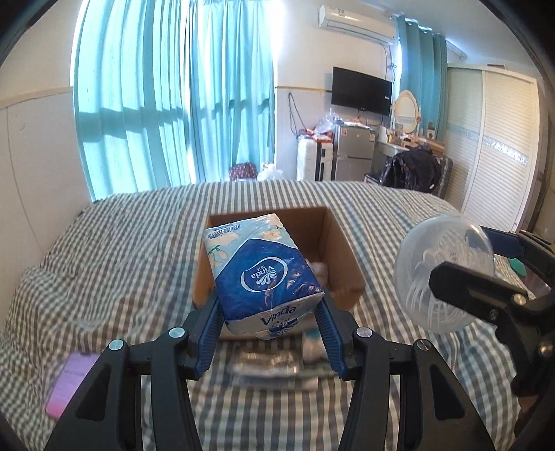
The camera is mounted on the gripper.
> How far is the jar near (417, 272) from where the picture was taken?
roughly 8.8 cm
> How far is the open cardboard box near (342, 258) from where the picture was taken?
roughly 32.1 cm
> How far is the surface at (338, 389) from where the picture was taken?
roughly 22.1 cm
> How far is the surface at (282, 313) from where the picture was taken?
roughly 9.8 cm
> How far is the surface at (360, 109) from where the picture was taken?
roughly 181.8 cm
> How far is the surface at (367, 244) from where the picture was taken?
roughly 43.2 cm
